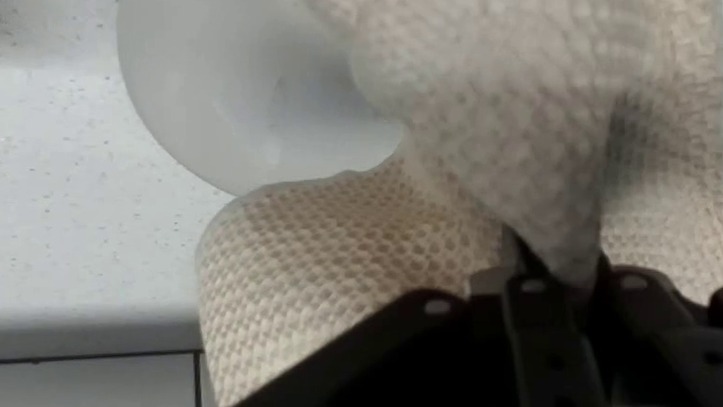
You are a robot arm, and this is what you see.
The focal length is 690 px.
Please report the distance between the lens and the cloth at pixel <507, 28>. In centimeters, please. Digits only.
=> 13
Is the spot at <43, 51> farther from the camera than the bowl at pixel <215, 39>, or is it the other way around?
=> spot at <43, 51>
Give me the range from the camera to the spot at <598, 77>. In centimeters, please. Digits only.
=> 12
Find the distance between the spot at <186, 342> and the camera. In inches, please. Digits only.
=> 23
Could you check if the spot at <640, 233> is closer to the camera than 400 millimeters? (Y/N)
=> Y.
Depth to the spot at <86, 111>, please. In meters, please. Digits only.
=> 0.36
